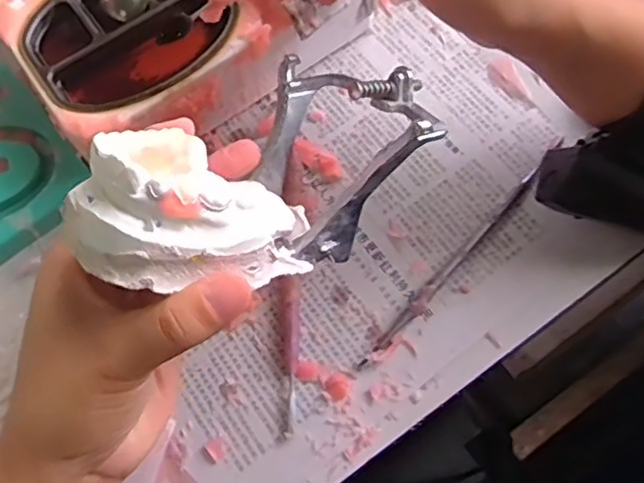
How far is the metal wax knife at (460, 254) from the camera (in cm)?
33.4
